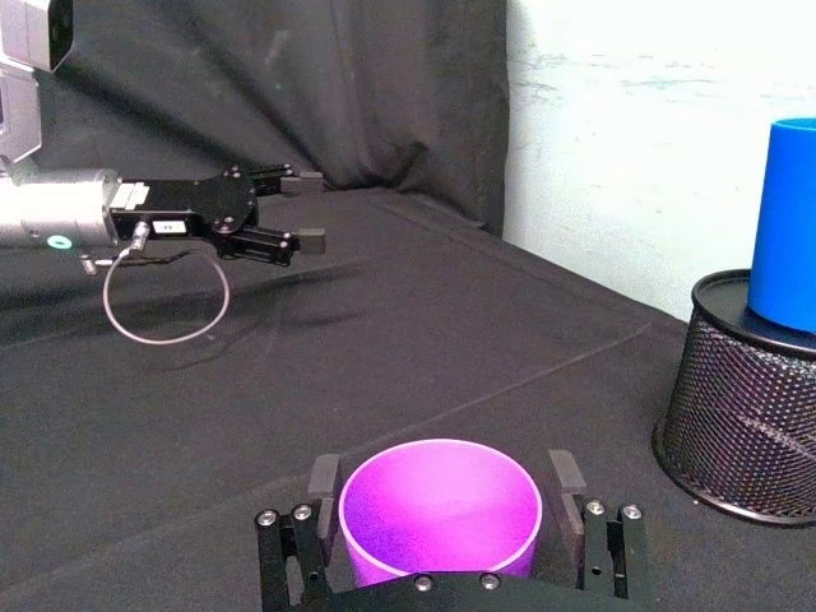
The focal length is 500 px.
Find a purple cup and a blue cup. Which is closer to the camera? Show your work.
Purple cup: pixel (429, 504), depth ≈ 16.9 cm
Blue cup: pixel (783, 273), depth ≈ 21.1 cm
Depths: 16.9 < 21.1
Answer: purple cup
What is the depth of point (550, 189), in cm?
92.0
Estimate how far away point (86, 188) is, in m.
0.345
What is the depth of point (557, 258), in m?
0.945
